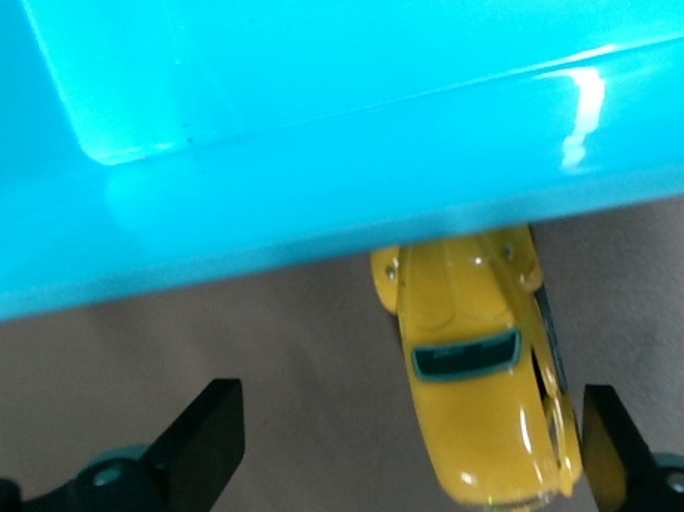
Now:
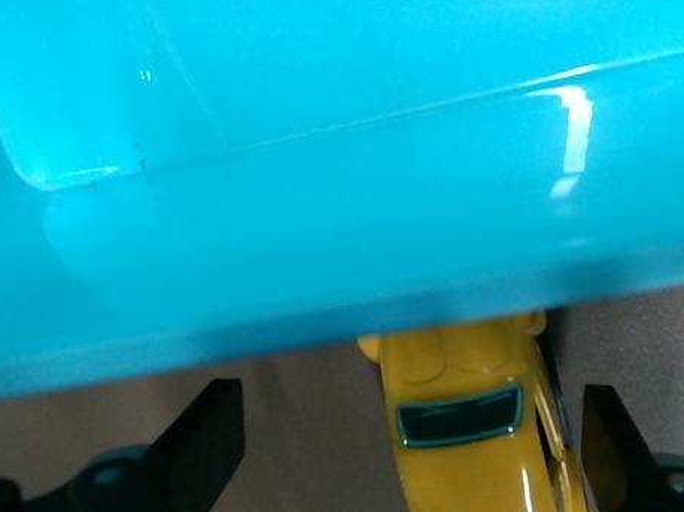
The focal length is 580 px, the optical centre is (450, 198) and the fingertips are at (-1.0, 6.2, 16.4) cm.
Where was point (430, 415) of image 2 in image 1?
[441, 356]
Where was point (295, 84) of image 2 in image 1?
[323, 71]
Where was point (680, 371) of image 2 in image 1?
[662, 324]
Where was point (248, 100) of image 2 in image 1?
[281, 87]
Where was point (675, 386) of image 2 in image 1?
[658, 338]
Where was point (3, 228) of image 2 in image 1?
[73, 200]
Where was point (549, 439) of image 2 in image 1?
[543, 378]
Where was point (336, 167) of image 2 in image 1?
[359, 144]
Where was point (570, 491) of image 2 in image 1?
[562, 426]
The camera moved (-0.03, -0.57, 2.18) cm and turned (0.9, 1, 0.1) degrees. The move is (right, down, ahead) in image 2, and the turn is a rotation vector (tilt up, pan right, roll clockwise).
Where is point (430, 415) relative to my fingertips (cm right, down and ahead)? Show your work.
Match in image 1: (441, 356)
Lens distortion: small
Corrected for the turn = (441, 356) rotated by (-0.9, -1, -0.1) degrees = (431, 366)
Shift in y = 366 - 415 = -49 px
Pixels from centre = 366 - 198 = 168 px
Depth = (focal length * move down - pixels from centre * move ahead) / shift = (580 * (-0.57) - 168 * 2.18) / (-49) = (-330.6 - 366.24) / (-49) = -696.84 / (-49) = 14.2 cm
Right of the camera = (x - centre x) * depth / focal length = (430 - 450) * 14.2 / 580 = -0.5 cm
Down from the camera = (y - centre y) * depth / focal length = (415 - 198) * 14.2 / 580 = 5.3 cm
Offset = (right, down, depth) - fingertips = (-0.5, 5.3, 14.2) - (-1.0, 6.2, 16.4) = (0.5, -0.9, -2.2) cm
Between the fingers? maybe
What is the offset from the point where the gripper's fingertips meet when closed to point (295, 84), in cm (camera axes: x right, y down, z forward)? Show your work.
Match in image 1: (323, 71)
Lens distortion: small
Corrected for the turn = (323, 71) rotated by (-0.9, -1, -0.1) degrees = (313, 80)
Shift in x = 313 - 295 = 18 px
Pixels from centre = 313 - 450 = -137 px
Depth = (focal length * move right - pixels from centre * move ahead) / shift = (580 * (-0.03) - (-137) * 2.18) / 18 = (-17.4 - (-298.66)) / 18 = 281.26 / 18 = 15.6 cm
Right of the camera = (x - centre x) * depth / focal length = (295 - 450) * 15.6 / 580 = -4.2 cm
Down from the camera = (y - centre y) * depth / focal length = (84 - 198) * 15.6 / 580 = -3.1 cm
Offset = (right, down, depth) - fingertips = (-4.2, -3.1, 15.6) - (-1.0, 6.2, 16.4) = (-3.2, -9.3, -0.8) cm
Between the fingers? no
